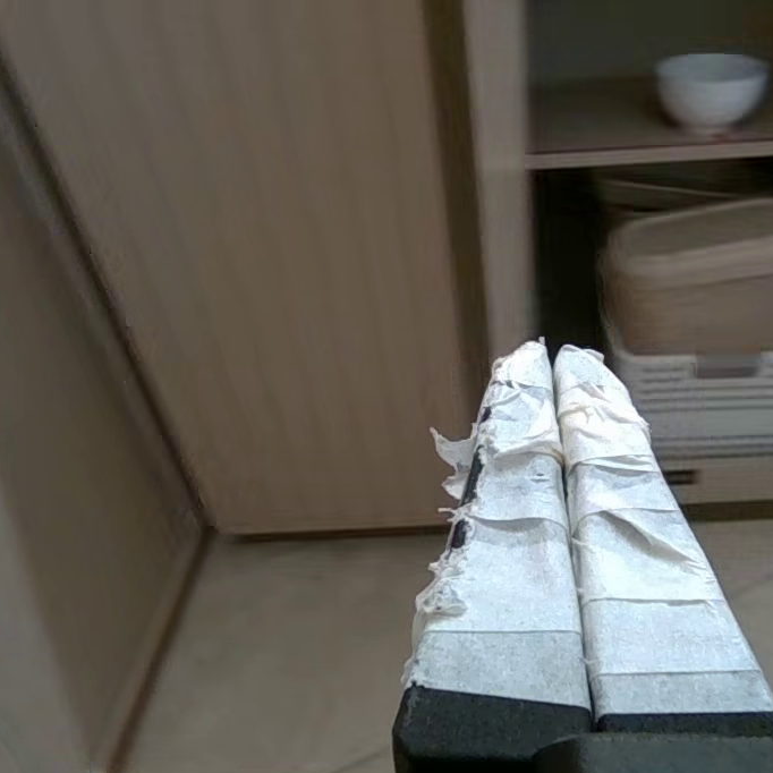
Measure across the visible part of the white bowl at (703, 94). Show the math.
Real size ~ 10.9 cm
Edge pixels: (659, 94), (763, 94)
Size in pixels = 763 - 659 = 104 px
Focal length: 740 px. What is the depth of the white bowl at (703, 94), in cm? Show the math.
Depth = focal length * real size / size in pixels = 740 * 10.9 / 104 = 77.6 cm
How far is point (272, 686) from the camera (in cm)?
88.3
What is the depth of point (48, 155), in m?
0.679
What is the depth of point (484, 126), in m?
0.657
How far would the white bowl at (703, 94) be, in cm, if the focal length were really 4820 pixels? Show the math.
Depth = focal length * real size / size in pixels = 4820 * 10.9 / 104 = 505.2 cm
